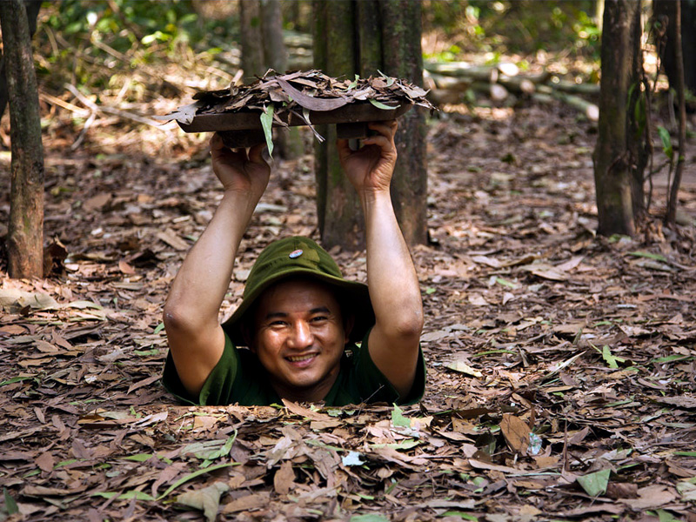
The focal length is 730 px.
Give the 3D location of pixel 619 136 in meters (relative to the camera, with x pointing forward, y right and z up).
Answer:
(5.55, 2.05, 0.94)

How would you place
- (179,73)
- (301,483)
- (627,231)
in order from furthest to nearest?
1. (179,73)
2. (627,231)
3. (301,483)

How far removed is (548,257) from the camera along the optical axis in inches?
219

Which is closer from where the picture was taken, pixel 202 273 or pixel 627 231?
pixel 202 273

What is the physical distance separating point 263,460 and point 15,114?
285 centimetres

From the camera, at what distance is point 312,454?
2660 mm

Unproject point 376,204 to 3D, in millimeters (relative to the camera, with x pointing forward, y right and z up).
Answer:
(3119, 120, 242)

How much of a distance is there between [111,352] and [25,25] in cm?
199

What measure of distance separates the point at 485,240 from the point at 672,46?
4.93 metres

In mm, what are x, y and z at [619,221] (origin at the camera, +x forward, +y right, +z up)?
(5625, 2084, 303)

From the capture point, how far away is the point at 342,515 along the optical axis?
2.38 m

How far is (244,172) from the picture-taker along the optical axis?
314 cm

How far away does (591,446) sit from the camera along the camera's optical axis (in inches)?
113

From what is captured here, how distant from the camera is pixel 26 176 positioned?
14.5ft

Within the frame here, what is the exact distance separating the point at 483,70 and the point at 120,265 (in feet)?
25.4

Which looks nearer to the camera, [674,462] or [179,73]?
[674,462]

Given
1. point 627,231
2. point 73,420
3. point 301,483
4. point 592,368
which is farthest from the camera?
point 627,231

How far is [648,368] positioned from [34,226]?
3.60m

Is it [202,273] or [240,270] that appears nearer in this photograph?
[202,273]

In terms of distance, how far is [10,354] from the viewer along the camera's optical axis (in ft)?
12.3

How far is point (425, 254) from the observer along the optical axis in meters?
5.54

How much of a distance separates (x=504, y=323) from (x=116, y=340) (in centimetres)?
227

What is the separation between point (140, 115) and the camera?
32.2 feet
